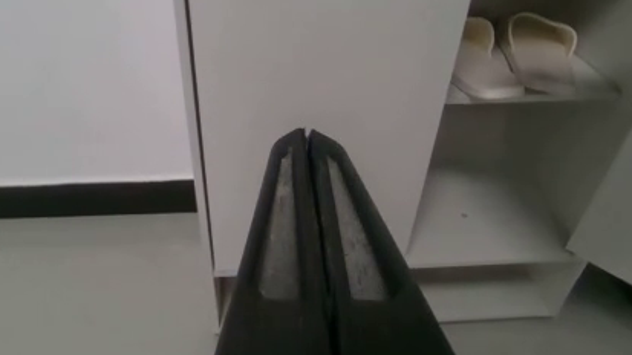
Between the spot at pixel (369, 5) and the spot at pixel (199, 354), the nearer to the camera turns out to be the spot at pixel (369, 5).
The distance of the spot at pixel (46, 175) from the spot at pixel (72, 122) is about 113 mm.
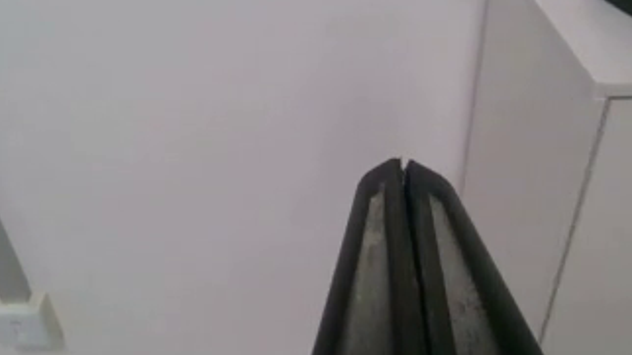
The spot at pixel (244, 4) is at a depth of 589 mm.
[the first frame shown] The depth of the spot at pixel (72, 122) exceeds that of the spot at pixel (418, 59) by 267 mm.
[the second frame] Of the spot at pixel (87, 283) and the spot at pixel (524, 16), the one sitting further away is the spot at pixel (87, 283).
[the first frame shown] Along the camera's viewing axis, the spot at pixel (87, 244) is 777 mm out.
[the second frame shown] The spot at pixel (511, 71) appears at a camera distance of 512 mm.
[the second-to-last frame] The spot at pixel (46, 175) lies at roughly 762 mm from the camera.
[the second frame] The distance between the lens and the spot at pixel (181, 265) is 778 mm.
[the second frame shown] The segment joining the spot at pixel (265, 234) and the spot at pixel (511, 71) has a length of 353 mm.
